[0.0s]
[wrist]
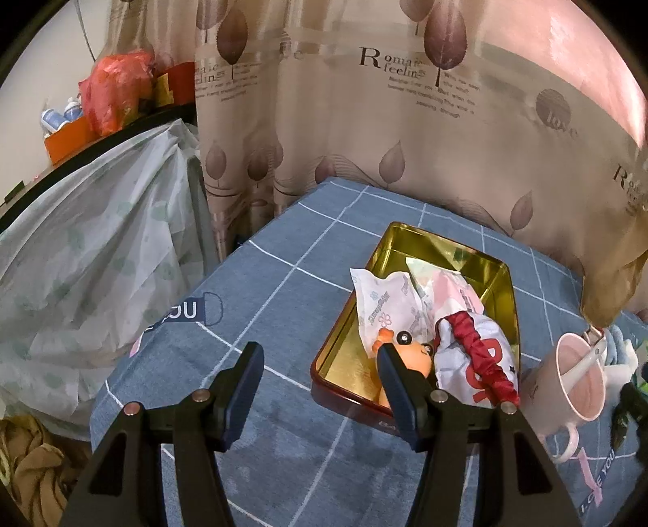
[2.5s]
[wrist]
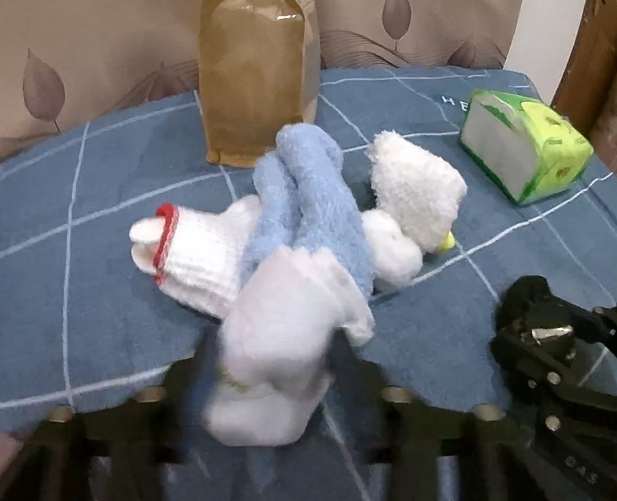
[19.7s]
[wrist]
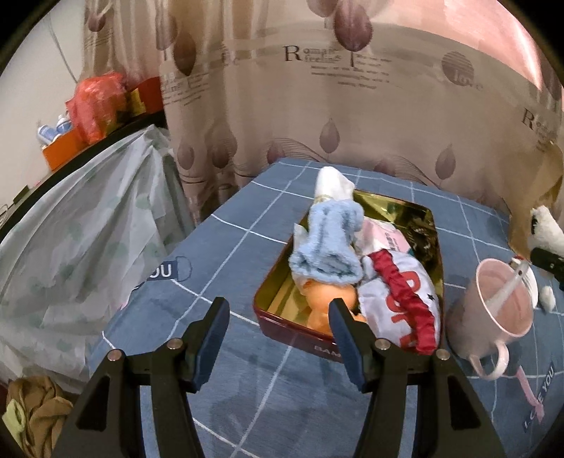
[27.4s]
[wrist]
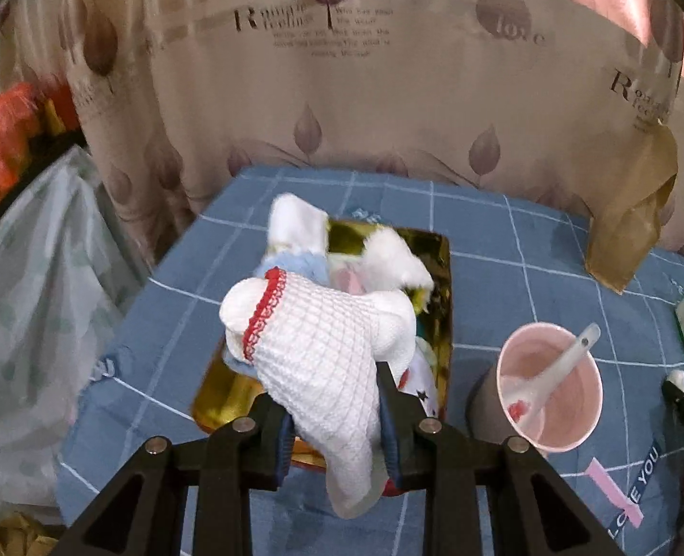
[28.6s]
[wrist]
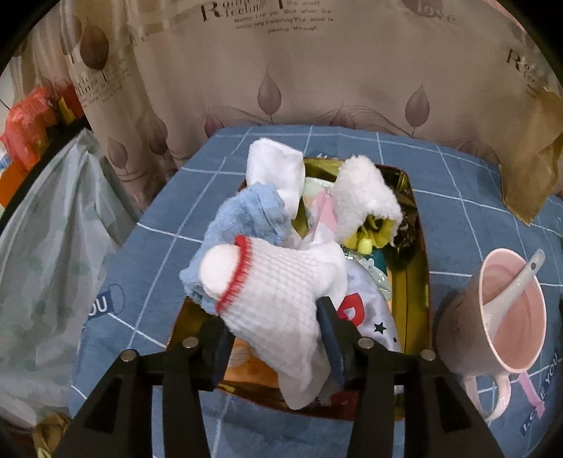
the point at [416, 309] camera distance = 14 cm
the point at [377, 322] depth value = 14 cm
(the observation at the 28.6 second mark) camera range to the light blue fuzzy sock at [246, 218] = 16 cm
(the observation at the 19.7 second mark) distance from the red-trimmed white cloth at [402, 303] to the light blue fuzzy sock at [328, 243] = 8 cm
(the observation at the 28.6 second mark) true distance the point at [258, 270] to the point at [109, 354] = 23 cm
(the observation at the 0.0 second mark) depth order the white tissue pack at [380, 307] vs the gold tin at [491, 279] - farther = the gold tin
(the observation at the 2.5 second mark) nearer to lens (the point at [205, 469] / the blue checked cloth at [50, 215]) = the point at [205, 469]
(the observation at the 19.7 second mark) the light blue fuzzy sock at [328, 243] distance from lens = 18 cm
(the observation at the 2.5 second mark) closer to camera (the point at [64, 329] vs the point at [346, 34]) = the point at [64, 329]
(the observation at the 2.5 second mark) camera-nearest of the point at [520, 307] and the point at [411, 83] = the point at [520, 307]
